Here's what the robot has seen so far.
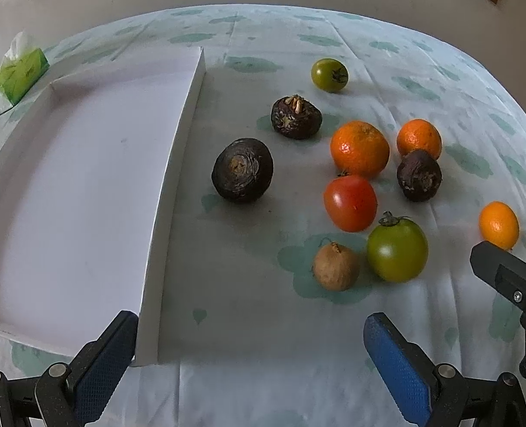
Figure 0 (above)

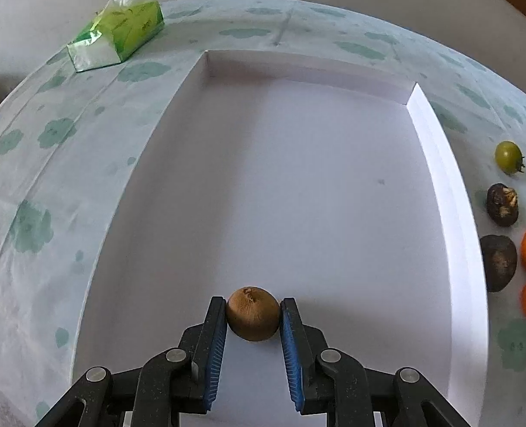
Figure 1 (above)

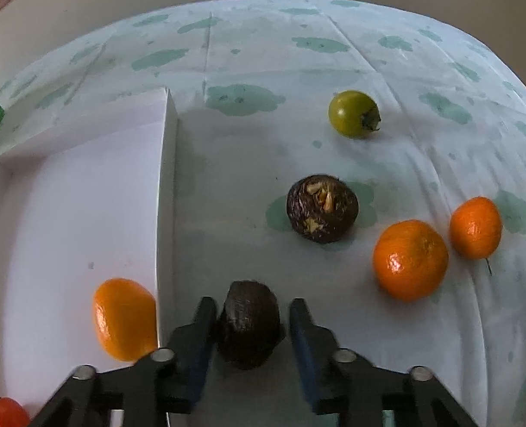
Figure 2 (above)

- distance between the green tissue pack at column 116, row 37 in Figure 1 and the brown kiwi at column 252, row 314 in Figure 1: 360 mm.
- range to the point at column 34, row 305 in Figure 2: 124 mm.
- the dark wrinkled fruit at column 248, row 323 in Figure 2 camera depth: 99 mm.
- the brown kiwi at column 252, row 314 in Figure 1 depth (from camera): 103 mm.
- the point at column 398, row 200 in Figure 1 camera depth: 168 mm.
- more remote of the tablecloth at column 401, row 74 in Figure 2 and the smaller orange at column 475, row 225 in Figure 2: The tablecloth.
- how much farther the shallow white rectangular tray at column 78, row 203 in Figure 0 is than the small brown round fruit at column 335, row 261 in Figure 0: 36 mm.
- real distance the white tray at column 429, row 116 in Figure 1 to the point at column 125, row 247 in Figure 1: 251 mm.
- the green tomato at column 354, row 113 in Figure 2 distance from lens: 161 mm.
